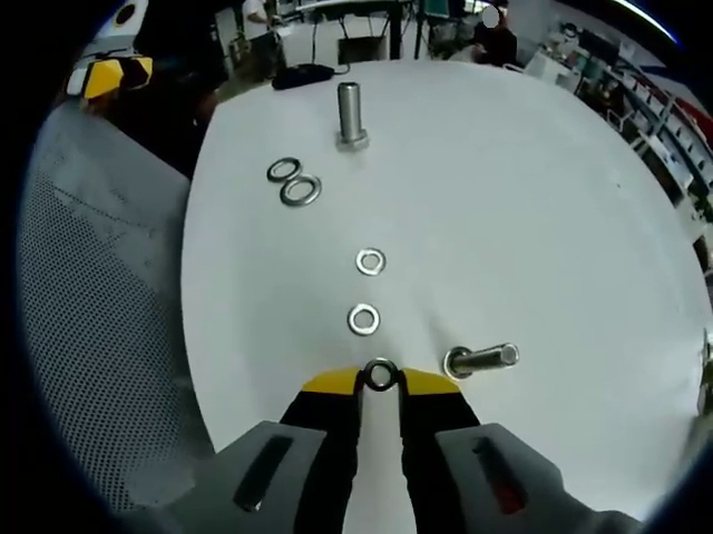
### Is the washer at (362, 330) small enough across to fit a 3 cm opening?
Yes.

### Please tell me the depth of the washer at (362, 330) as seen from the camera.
137 mm.

